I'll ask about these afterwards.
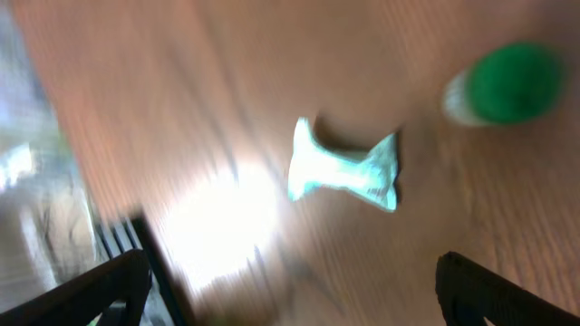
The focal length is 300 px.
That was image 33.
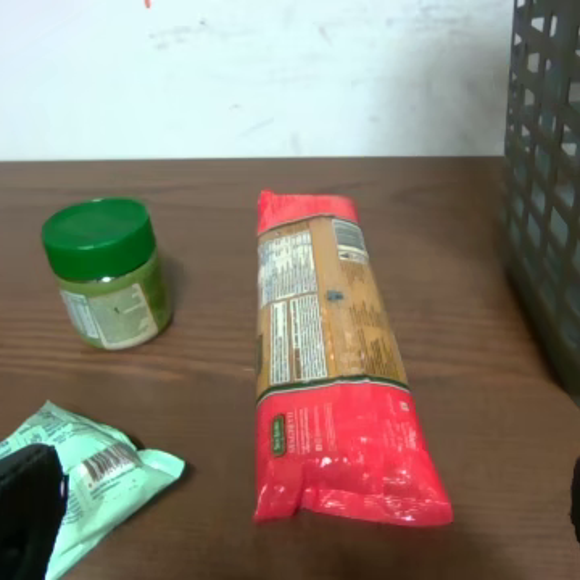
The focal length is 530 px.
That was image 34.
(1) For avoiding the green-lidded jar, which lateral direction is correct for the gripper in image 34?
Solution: right
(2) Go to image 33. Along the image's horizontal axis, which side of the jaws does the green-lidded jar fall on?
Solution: right
